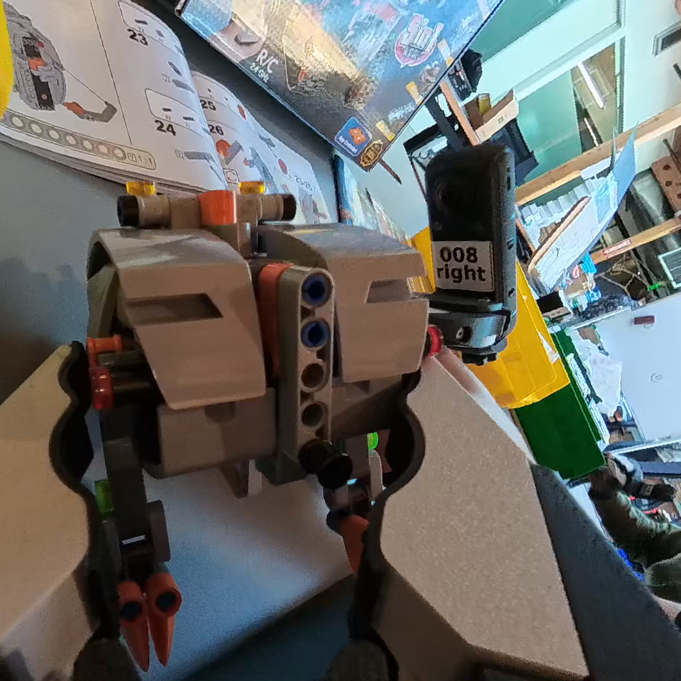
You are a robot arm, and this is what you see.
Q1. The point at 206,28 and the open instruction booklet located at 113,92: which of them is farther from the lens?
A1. The point at 206,28 sits farther back.

